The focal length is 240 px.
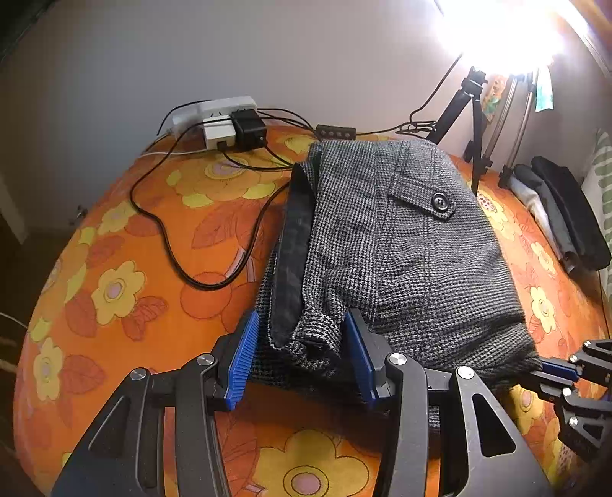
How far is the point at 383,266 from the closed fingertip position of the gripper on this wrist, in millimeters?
59

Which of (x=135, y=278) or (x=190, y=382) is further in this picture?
(x=135, y=278)

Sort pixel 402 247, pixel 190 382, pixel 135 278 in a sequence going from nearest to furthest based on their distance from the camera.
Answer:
1. pixel 190 382
2. pixel 402 247
3. pixel 135 278

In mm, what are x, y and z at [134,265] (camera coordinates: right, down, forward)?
(-157, 13, 182)

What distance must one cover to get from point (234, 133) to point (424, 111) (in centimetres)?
36.0

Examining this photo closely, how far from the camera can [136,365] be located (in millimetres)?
125

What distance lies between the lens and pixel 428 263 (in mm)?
140

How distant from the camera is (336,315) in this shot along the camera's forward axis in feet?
0.392

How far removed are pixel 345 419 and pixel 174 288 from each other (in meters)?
0.158

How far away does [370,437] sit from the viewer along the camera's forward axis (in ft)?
0.342

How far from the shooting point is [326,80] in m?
0.333

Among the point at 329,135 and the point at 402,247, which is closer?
the point at 402,247

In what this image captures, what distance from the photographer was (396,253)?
0.148 meters

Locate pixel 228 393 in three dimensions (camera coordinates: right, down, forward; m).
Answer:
(-0.023, 0.046, 0.064)

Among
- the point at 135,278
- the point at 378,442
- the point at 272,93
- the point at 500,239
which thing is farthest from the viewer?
the point at 272,93

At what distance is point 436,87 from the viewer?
1.023ft

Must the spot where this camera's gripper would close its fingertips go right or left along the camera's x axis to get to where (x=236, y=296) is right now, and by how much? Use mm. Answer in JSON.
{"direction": "left", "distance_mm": 48}

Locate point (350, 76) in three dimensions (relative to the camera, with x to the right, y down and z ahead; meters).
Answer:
(0.088, -0.311, 0.322)

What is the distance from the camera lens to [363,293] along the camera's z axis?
0.125 meters

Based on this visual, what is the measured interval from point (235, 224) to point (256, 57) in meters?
0.320

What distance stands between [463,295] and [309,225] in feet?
0.380

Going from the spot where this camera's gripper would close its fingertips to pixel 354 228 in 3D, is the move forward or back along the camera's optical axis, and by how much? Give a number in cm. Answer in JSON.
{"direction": "forward", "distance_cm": 3.2}

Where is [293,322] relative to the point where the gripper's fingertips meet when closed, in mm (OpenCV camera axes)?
(-4, 2, -10)

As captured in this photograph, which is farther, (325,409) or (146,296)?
(146,296)

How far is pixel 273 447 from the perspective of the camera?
0.101 metres

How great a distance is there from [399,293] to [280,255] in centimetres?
7.6

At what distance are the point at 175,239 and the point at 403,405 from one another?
222 millimetres
